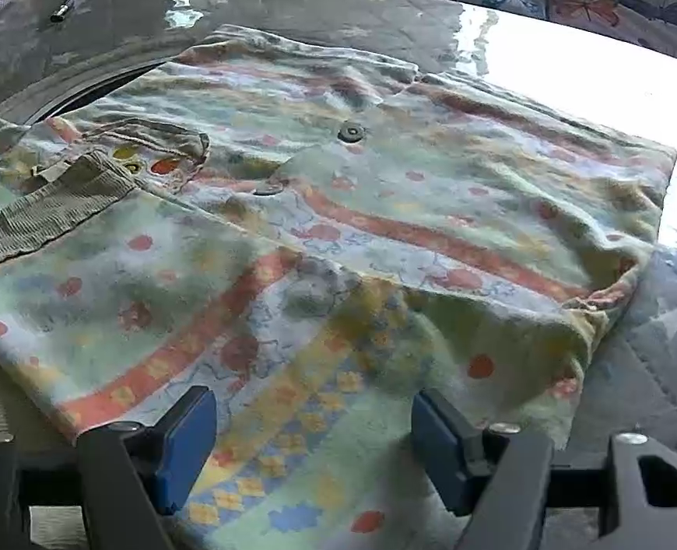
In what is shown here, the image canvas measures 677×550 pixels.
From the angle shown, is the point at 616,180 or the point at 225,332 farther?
the point at 616,180

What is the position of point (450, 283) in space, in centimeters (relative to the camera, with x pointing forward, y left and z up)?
(21.5, -4.2, -0.3)

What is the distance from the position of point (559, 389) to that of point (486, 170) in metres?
0.137

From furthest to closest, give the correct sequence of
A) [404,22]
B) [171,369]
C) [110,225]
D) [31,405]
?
1. [404,22]
2. [110,225]
3. [171,369]
4. [31,405]

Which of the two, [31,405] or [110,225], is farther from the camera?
[110,225]

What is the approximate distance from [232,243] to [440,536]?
0.124 m

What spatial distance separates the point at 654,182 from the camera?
0.263 m

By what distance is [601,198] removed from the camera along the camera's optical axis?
26.3 cm

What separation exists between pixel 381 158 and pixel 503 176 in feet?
0.201

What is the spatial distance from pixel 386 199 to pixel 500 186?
0.187 ft

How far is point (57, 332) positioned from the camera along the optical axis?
0.172m

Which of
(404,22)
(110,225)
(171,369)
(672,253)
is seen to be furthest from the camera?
(404,22)

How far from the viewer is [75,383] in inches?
6.26

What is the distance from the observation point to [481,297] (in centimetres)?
19.2

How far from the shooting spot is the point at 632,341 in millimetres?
201

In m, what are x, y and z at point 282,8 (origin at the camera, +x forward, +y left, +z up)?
(0.475, 0.048, 0.237)

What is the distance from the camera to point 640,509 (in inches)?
2.53

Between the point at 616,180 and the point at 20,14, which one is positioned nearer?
the point at 616,180

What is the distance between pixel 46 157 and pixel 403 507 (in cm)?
24.9

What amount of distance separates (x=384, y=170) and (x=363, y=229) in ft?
0.159

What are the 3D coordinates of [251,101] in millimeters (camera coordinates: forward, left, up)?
(334, 51, 104)

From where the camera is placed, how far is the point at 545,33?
465mm

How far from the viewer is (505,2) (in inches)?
58.28
